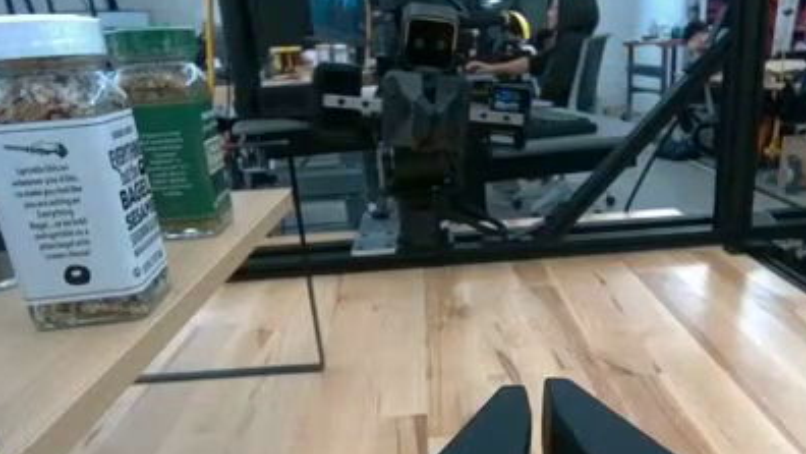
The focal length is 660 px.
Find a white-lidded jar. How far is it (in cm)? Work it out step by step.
Position in the image: (53, 129)
Opposite edges: (24, 17), (100, 320)
Span in pixels = √((100 - 24)² + (320 - 17)²) = 312 px
Physical span ≈ 10.7 cm
Distance from the camera = focal length · physical span / span in pixels = 660 · 10.7 / 312 = 22.6 cm
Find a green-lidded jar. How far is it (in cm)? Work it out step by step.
Position in the image: (161, 78)
Opposite edges: (148, 28), (200, 234)
Span in pixels = √((200 - 148)² + (234 - 28)²) = 212 px
Physical span ≈ 11.2 cm
Distance from the camera = focal length · physical span / span in pixels = 660 · 11.2 / 212 = 34.9 cm
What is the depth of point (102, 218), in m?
0.236
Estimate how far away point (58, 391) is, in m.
0.206
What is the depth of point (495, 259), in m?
0.850
